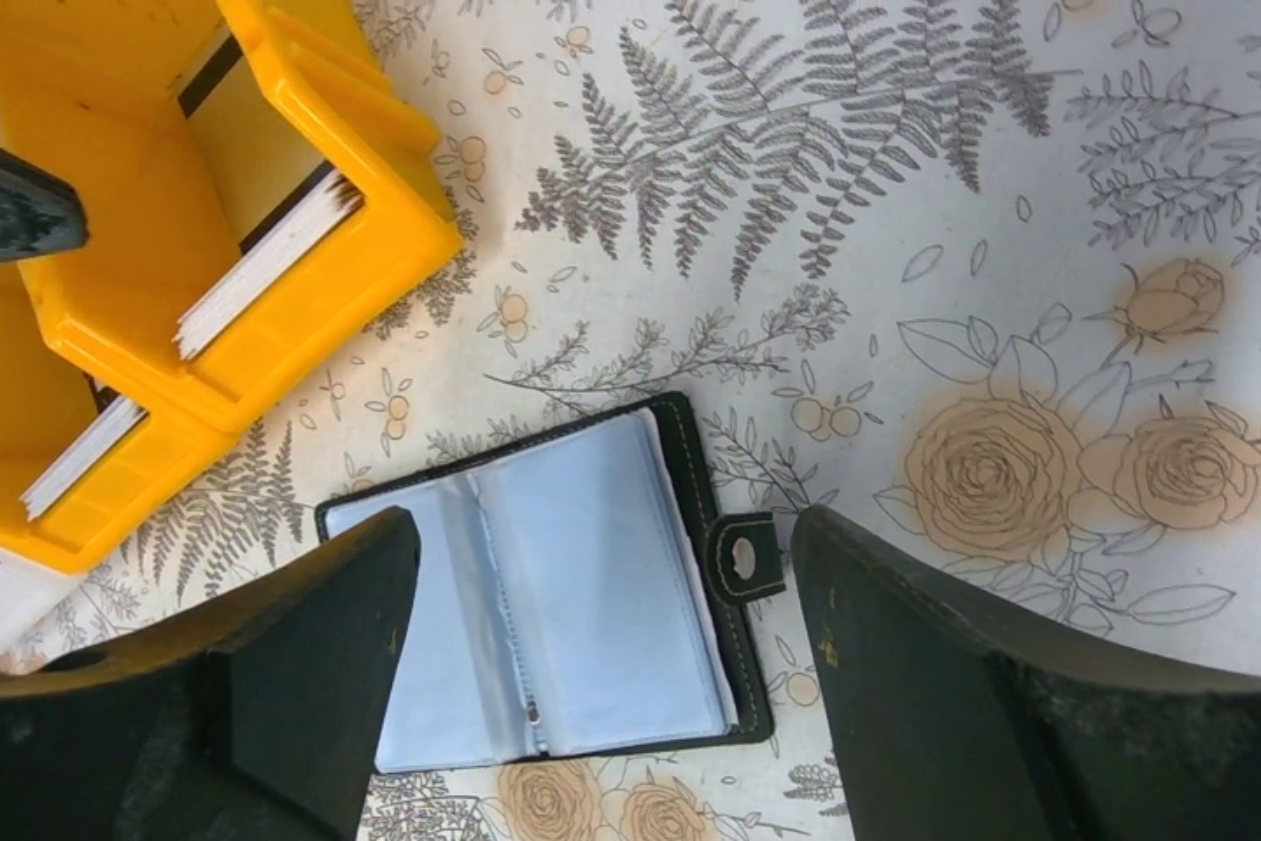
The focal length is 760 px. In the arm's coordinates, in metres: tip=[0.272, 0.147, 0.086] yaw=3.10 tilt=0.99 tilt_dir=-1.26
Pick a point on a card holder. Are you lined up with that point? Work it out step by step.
Card holder: pixel (738, 582)
Where the gripper would land if it went straight down: (738, 498)
Error right in the image ≈ 0.001 m
Error up in the image ≈ -0.024 m
Image right, in the arm's axes = (cos(yaw), sin(yaw)) = (cos(3.10), sin(3.10)) = (-0.999, 0.042)
Image up, in the arm's axes = (-sin(yaw), cos(yaw)) = (-0.042, -0.999)
Move = error right × image right + error up × image up = 0.001 × (-0.999, 0.042) + (-0.024) × (-0.042, -0.999) = (0.000, 0.024) m
Target = tip + move = (0.272, 0.147) + (0.000, 0.024) = (0.272, 0.171) m
Length of the move = √(0.000² + 0.024²) = 0.024 m
Lined up (within 0.02 m)? 0.024 ≥ 0.02, so no
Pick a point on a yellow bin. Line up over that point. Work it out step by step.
Yellow bin: pixel (51, 74)
Where the gripper would land if it went straight down: (738, 498)
Error right in the image ≈ -0.246 m
Error up in the image ≈ 0.158 m
Image right, in the arm's axes = (cos(yaw), sin(yaw)) = (cos(3.10), sin(3.10)) = (-0.999, 0.042)
Image up, in the arm's axes = (-sin(yaw), cos(yaw)) = (-0.042, -0.999)
Move = error right × image right + error up × image up = -0.246 × (-0.999, 0.042) + 0.158 × (-0.042, -0.999) = (0.239, -0.168) m
Target = tip + move = (0.272, 0.147) + (0.239, -0.168) = (0.511, -0.021) m
Length of the move = √(0.239² + (-0.168)²) = 0.292 m
Lined up before moving (within 0.02 m)? 0.292 ≥ 0.02, so no
